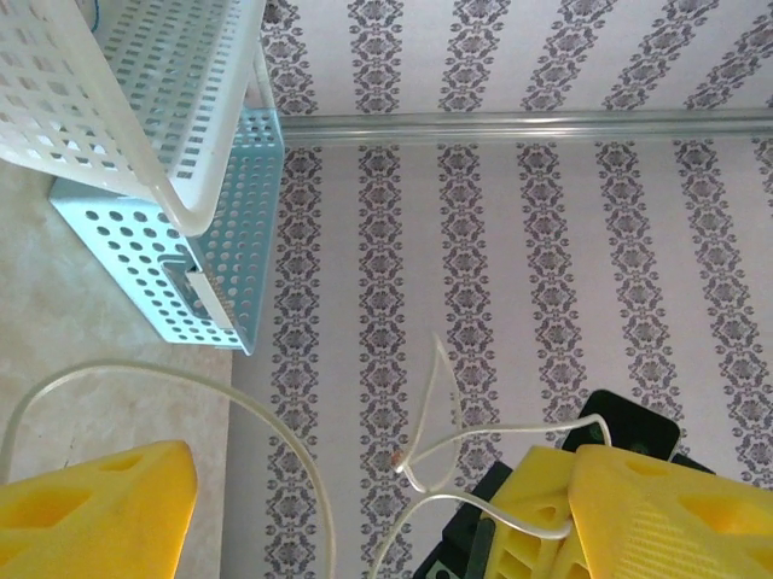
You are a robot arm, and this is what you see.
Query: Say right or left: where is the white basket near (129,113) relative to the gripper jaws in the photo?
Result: Left
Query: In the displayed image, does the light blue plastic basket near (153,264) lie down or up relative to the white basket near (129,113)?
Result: Down
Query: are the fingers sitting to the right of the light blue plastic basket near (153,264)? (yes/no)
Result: Yes
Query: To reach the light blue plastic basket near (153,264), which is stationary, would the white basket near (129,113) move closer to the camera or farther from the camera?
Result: Farther
